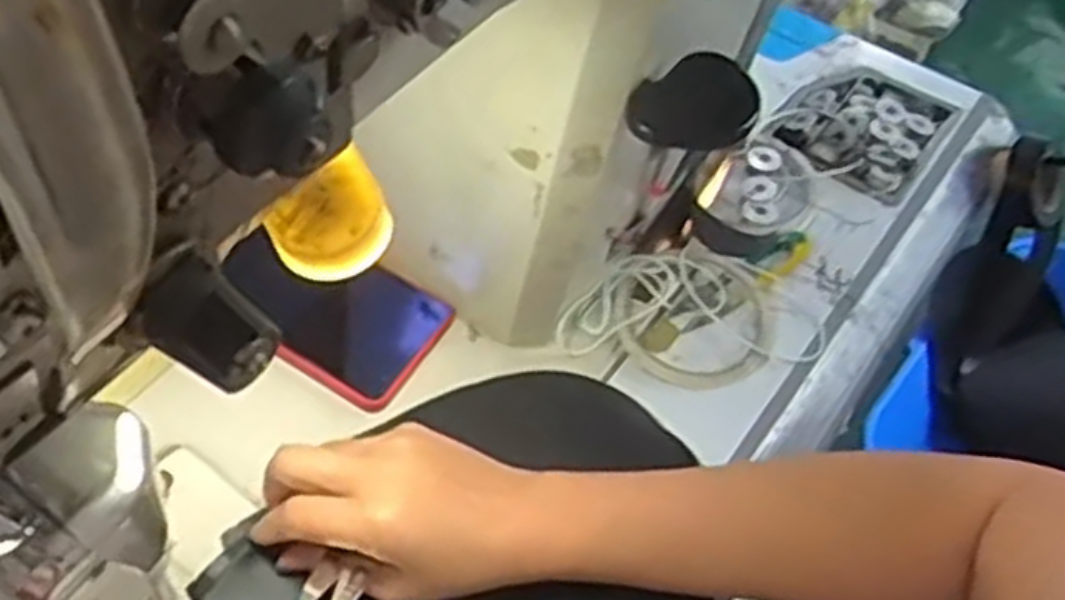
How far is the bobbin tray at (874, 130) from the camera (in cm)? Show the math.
Edges: (786, 100), (921, 165)
Actual size ≈ 10.0 cm
Size in the image = √((921 - 786)² + (165 - 100)²) = 150 px
Focal length ≈ 1120 px
Distance = focal length × actual size / size in the image = 1120 × 10.0 / 150 = 74.7 cm
